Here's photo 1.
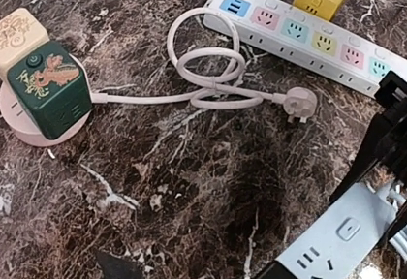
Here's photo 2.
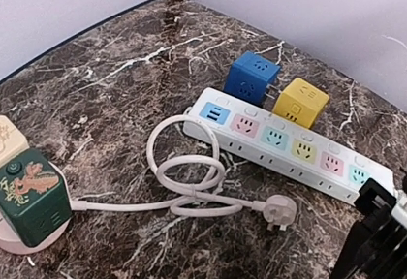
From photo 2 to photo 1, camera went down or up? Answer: down
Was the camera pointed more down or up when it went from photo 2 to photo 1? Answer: down
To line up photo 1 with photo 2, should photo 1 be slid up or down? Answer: down
